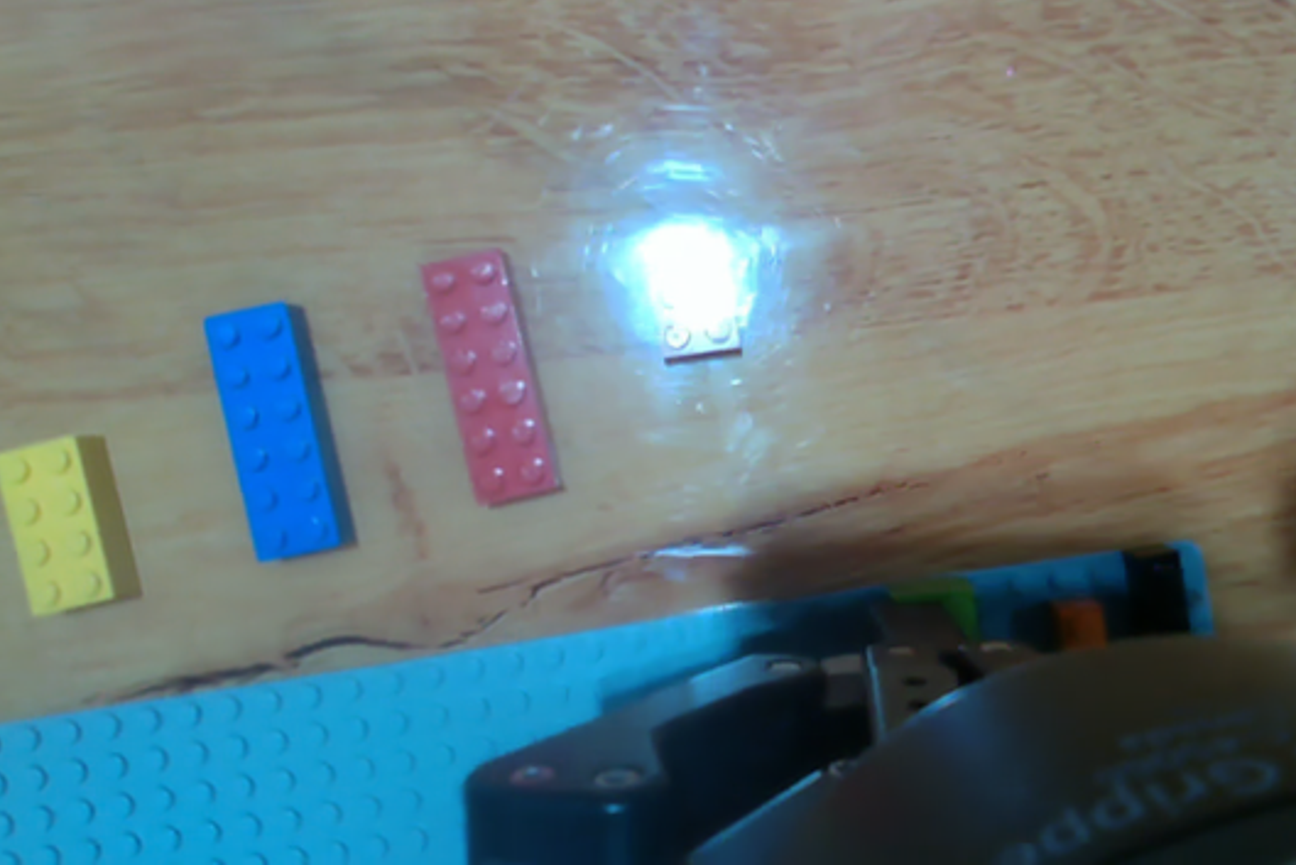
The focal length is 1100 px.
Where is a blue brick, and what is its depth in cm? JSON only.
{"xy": [270, 434], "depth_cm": 21.4}
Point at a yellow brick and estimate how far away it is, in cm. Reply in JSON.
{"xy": [62, 523], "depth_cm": 21.4}
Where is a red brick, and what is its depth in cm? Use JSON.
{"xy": [491, 378], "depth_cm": 21.7}
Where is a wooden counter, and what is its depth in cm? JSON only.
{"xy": [1115, 275], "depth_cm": 22.7}
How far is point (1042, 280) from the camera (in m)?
0.226
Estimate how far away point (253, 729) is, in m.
0.218
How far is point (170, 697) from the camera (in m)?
0.224
